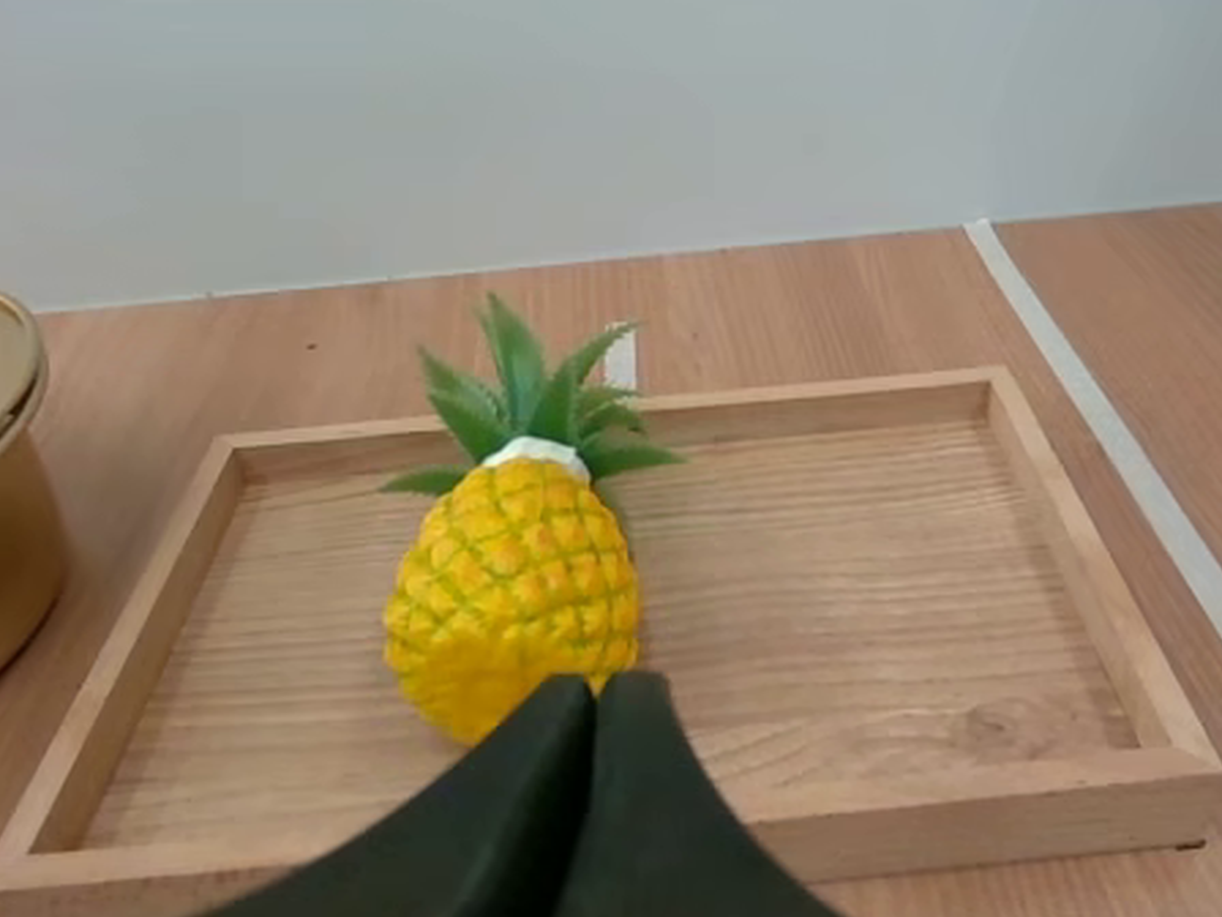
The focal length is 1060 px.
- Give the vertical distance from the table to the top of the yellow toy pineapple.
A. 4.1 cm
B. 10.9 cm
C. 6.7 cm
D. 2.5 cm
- C. 6.7 cm
